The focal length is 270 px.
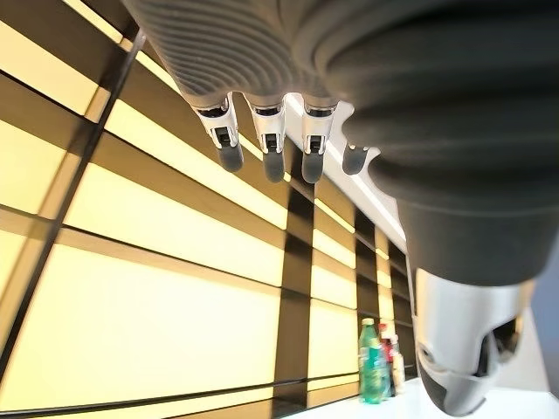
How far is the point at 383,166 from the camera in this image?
2.52 inches

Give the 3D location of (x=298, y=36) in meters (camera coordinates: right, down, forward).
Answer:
(0.002, -0.039, 0.057)

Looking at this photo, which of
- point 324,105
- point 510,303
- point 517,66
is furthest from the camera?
point 324,105

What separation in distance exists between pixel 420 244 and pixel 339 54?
45 millimetres

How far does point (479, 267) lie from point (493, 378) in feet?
0.136

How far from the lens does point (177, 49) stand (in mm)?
67

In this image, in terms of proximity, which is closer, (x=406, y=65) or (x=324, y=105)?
(x=406, y=65)

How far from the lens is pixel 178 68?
0.240 feet

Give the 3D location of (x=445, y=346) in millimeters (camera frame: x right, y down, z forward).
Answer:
(41, 31, 72)

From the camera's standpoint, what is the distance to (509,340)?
0.229 ft

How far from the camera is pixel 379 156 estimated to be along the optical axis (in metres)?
0.066

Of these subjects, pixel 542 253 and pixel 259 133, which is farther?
pixel 259 133

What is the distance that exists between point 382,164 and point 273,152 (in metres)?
0.100

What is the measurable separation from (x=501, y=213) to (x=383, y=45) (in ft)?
0.120

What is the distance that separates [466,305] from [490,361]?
22 millimetres

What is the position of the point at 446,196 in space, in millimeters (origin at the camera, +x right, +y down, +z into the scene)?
(30, -5, 52)

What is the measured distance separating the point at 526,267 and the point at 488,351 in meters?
0.027

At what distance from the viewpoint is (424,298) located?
0.232 feet

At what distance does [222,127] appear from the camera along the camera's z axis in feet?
0.407

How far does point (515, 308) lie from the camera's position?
2.52 inches

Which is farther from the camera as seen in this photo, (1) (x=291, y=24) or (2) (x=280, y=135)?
(2) (x=280, y=135)

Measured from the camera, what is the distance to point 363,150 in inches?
5.81

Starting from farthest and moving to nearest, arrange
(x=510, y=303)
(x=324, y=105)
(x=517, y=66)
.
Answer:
(x=324, y=105) > (x=510, y=303) > (x=517, y=66)
